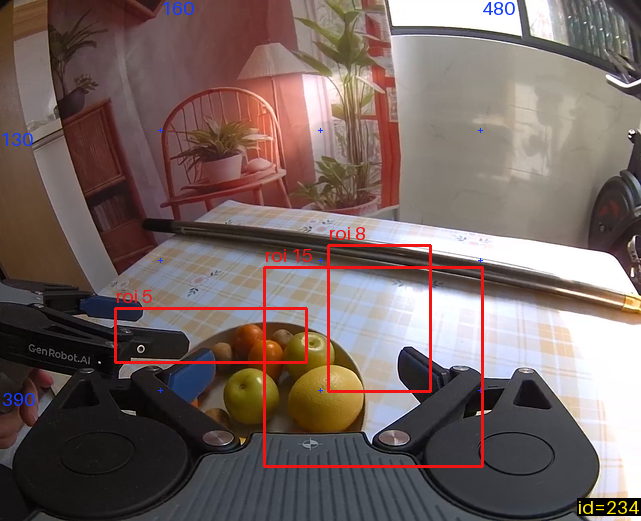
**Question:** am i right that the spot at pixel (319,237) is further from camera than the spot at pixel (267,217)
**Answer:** no

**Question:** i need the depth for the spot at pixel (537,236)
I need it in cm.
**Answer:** 118 cm

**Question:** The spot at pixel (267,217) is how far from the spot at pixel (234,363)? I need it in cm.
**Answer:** 38 cm

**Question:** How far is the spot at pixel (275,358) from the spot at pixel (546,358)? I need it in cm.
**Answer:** 29 cm

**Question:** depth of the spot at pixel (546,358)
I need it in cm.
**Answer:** 24 cm

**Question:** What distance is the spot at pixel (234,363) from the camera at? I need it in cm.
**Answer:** 29 cm

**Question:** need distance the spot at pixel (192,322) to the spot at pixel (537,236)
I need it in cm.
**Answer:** 157 cm

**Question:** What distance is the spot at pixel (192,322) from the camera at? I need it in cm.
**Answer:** 37 cm

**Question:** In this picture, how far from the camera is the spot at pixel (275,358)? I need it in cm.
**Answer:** 27 cm

